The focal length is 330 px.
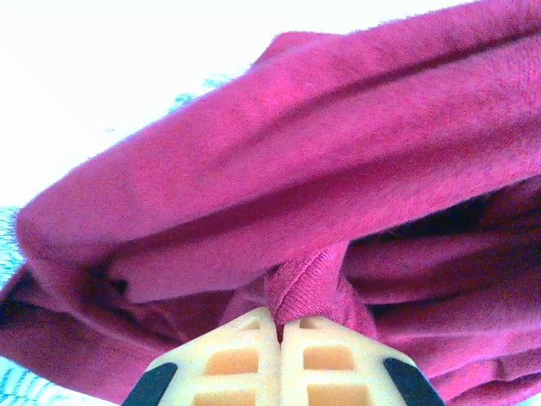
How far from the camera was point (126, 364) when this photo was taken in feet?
0.653

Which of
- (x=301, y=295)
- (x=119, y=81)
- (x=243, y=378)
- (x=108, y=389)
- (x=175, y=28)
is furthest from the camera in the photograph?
(x=175, y=28)

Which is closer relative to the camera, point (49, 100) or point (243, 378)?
point (243, 378)

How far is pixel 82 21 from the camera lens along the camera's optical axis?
0.293 metres

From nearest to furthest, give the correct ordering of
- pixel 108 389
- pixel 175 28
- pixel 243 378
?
pixel 243 378 → pixel 108 389 → pixel 175 28

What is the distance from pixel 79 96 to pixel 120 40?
68 millimetres

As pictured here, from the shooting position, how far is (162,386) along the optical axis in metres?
0.057

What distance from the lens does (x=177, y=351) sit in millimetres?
69

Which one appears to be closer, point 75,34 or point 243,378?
point 243,378

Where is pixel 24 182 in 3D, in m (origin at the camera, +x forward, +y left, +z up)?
(0.238, 0.182, 0.016)

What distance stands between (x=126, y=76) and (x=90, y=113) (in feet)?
0.152

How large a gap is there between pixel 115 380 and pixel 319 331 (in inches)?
7.15

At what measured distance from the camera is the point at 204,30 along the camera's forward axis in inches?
12.48

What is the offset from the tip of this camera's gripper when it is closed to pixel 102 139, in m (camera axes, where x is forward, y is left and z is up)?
(0.167, 0.138, 0.085)

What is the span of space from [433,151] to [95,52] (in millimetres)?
307

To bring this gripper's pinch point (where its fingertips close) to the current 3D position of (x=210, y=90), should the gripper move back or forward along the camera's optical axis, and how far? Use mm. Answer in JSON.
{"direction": "forward", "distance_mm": 203}

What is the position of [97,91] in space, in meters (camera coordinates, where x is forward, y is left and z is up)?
(0.274, 0.147, 0.094)

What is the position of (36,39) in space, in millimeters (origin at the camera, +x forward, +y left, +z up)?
(278, 202, 140)

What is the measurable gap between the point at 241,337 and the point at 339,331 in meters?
0.023

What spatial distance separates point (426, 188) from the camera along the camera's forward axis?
82mm

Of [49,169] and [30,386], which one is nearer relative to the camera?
[30,386]

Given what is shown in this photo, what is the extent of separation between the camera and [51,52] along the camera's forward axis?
27.7cm

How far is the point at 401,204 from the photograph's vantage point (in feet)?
0.273

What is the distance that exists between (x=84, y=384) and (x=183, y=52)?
0.273 m

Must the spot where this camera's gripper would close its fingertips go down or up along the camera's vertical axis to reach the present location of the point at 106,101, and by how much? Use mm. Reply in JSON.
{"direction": "up", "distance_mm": 119}

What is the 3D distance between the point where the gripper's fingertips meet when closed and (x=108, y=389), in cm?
16.7

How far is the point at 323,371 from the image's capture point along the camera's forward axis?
0.202ft
